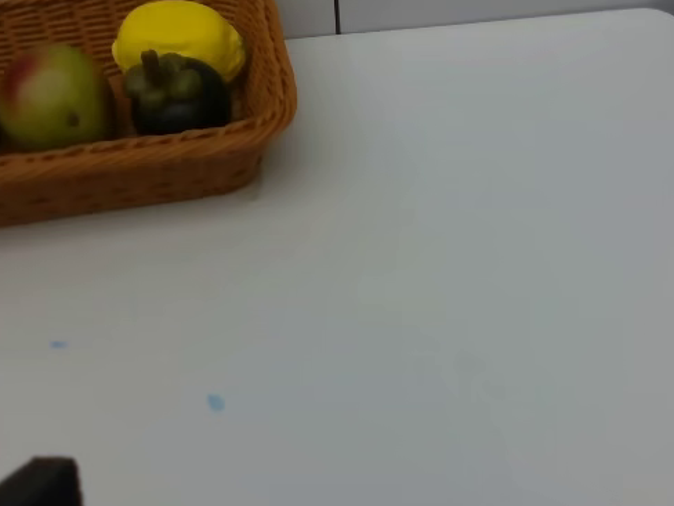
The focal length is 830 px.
<question>Tell me if the spot at pixel 285,332 is farther away than the spot at pixel 249,505.
A: No
B: Yes</question>
<answer>B</answer>
<question>Who's closer to the camera, the spot at pixel 564,71 or the fruit basket at 108,172?
A: the spot at pixel 564,71
B: the fruit basket at 108,172</question>
<answer>B</answer>
<question>closest to cam between the spot at pixel 187,266 and the spot at pixel 334,100?
A: the spot at pixel 187,266
B: the spot at pixel 334,100</question>
<answer>A</answer>
<question>distance camera the spot at pixel 507,159
A: 232.0 cm
B: 55.5 cm
C: 113.5 cm
D: 474.4 cm</question>
<answer>B</answer>
<question>What depth would a depth sensor at the camera report for the spot at pixel 402,25?
A: 102.0 cm
B: 67.5 cm</question>
<answer>B</answer>
<question>For the log: distance between the fruit basket at 108,172 and the spot at pixel 334,100?
A: 18.4 cm
B: 11.2 cm</question>
<answer>A</answer>
